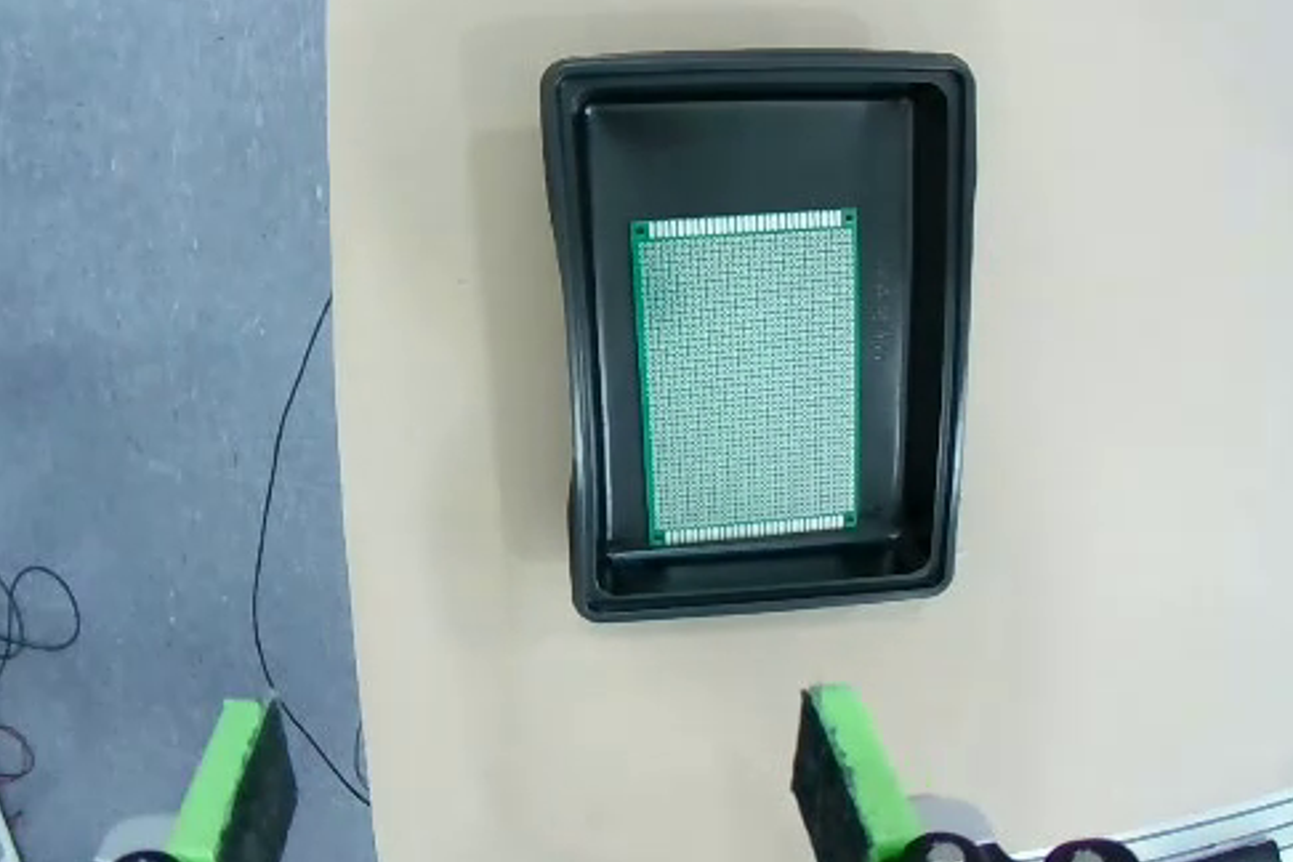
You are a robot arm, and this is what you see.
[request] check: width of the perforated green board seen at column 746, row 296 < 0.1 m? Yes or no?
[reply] Yes.
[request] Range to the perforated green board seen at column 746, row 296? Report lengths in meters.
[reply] It's 0.324 m away.
